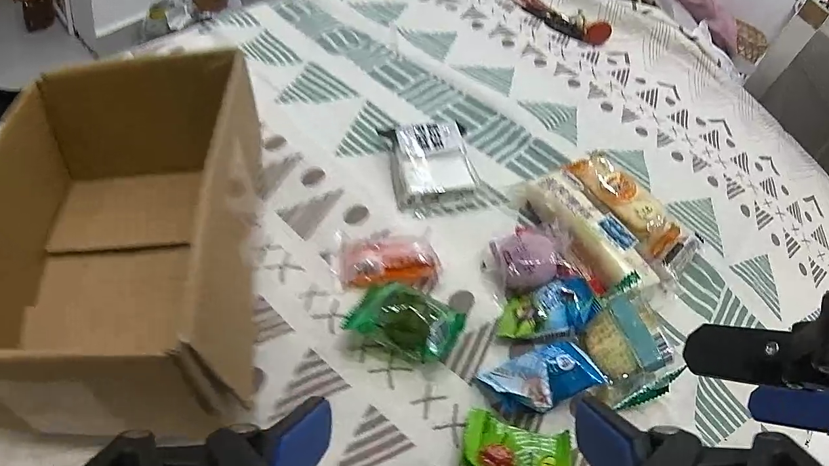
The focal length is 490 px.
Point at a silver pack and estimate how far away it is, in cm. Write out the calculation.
Pixel: (431, 162)
Endpoints: (391, 170), (466, 151)
Size in the image = sqrt((466 - 391)**2 + (170 - 151)**2) = 77 px
Physical size ~ 5.5 cm
Depth = focal length * physical size / size in the image = 490 * 5.5 / 77 = 35.0 cm
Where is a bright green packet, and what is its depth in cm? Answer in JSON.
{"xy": [519, 457], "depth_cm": 21.0}
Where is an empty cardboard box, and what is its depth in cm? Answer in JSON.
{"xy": [100, 244], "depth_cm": 24.7}
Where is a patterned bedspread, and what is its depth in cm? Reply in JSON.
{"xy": [591, 73], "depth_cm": 51.7}
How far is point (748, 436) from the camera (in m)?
0.287
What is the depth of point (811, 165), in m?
0.562
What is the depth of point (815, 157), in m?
0.836
